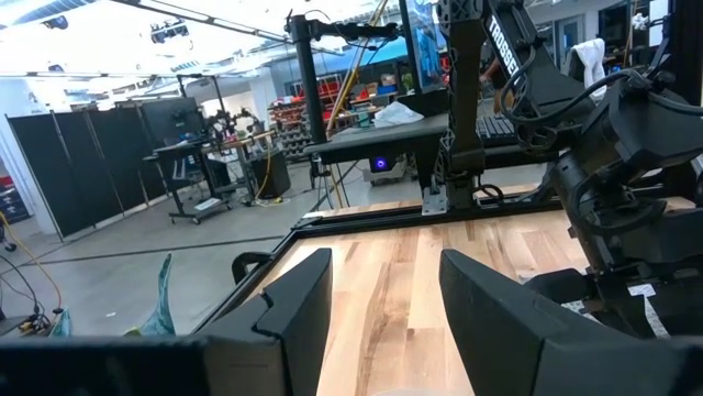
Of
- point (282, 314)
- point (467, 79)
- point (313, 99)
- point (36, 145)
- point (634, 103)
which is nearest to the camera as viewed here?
point (282, 314)

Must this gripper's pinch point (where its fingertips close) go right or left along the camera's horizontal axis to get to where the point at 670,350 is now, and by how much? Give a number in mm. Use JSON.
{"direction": "right", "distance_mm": 23}

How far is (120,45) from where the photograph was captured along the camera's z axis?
177.34 inches

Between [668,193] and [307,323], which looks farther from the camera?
[668,193]

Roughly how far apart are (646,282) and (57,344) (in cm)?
36.2

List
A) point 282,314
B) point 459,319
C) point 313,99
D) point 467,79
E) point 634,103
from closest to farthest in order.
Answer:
point 282,314 → point 459,319 → point 634,103 → point 467,79 → point 313,99

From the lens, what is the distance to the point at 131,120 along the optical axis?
4.40m

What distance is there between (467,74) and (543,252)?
278 millimetres

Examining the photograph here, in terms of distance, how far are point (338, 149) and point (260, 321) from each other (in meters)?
1.06

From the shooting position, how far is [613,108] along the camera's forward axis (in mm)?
267

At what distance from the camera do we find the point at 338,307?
1.568ft

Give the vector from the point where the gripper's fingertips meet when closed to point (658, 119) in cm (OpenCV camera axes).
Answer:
(20.8, -7.6, 14.3)

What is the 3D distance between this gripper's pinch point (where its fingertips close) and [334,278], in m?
0.45

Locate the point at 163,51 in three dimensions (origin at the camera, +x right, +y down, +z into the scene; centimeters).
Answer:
(-254.2, -196.9, 468.6)

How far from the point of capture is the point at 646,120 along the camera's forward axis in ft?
0.83

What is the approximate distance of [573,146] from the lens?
32.1 centimetres

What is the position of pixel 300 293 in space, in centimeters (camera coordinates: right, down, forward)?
(-1.1, 1.9, 7.4)

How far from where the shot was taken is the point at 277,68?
190.25 inches

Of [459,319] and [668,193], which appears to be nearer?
[459,319]

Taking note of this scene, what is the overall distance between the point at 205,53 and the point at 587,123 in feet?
17.66

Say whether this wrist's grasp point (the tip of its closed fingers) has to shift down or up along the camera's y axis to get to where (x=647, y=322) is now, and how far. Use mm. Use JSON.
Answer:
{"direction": "down", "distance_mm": 74}

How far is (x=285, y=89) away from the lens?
4918 mm

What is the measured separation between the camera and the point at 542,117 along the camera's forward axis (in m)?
0.33

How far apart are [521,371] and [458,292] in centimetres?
2.7

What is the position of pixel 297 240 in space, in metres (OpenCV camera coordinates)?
(-0.120, 0.086, 0.748)

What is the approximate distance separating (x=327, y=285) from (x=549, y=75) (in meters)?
0.38

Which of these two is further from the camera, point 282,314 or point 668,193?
point 668,193
